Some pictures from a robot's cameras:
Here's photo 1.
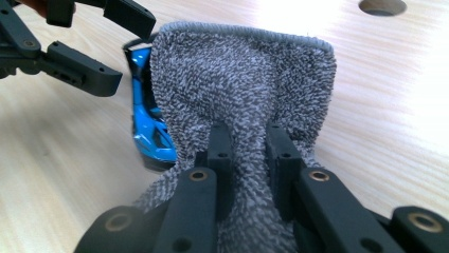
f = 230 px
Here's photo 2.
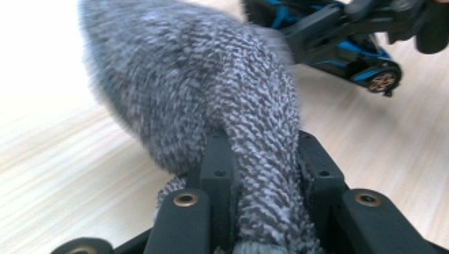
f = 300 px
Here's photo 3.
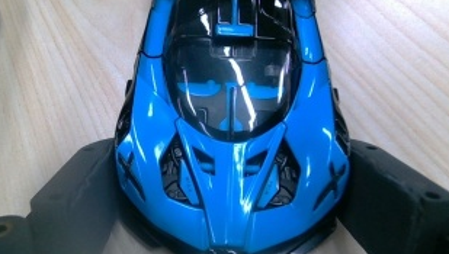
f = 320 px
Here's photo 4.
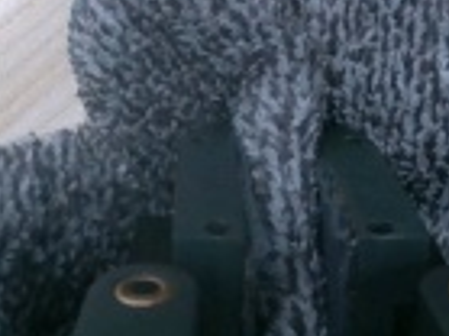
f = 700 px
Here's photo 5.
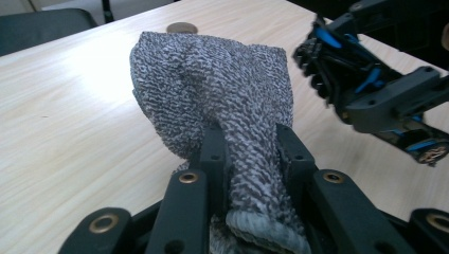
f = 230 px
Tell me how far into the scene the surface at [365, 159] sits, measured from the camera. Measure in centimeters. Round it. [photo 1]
16

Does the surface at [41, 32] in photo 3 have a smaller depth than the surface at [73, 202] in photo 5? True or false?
True.

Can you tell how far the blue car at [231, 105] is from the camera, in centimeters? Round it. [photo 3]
8

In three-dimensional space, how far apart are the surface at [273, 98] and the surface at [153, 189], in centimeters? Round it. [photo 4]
2

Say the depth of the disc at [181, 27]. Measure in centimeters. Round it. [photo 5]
37

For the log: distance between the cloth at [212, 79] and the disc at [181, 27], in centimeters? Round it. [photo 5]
31

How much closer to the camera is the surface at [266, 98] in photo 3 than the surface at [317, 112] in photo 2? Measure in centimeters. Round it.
17

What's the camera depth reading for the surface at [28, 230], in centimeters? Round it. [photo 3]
5

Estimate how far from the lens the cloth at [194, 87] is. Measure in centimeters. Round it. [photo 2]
10

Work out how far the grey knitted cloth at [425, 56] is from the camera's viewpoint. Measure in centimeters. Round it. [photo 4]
9

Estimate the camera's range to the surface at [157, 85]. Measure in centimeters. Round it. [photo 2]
10

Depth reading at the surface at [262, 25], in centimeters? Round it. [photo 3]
9

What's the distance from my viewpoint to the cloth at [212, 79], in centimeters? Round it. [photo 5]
9

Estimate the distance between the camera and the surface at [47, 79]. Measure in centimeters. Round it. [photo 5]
26

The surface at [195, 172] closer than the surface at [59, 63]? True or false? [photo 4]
True.

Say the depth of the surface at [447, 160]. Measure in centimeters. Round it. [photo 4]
9

